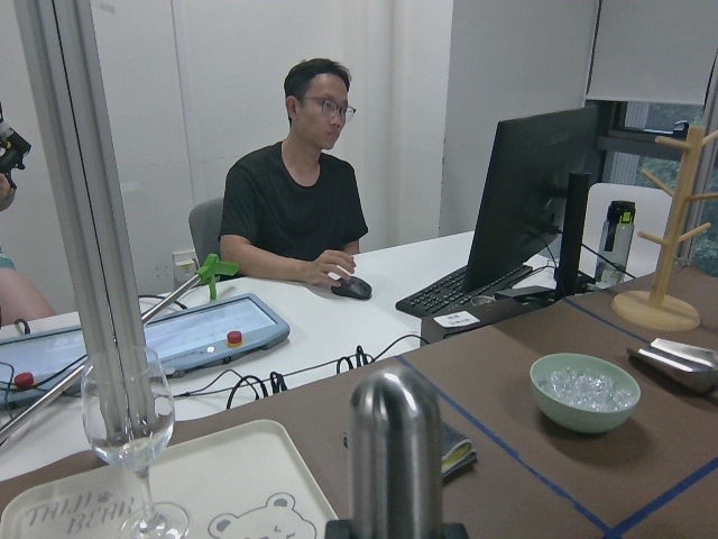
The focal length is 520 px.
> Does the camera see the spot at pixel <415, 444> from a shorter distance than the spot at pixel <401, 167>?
Yes.
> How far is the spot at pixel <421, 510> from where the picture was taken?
13 centimeters.
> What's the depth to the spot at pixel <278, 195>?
156 centimeters.
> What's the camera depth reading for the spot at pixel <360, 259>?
158 centimeters.
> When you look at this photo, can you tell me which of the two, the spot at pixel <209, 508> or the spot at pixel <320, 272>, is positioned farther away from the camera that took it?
The spot at pixel <320, 272>.
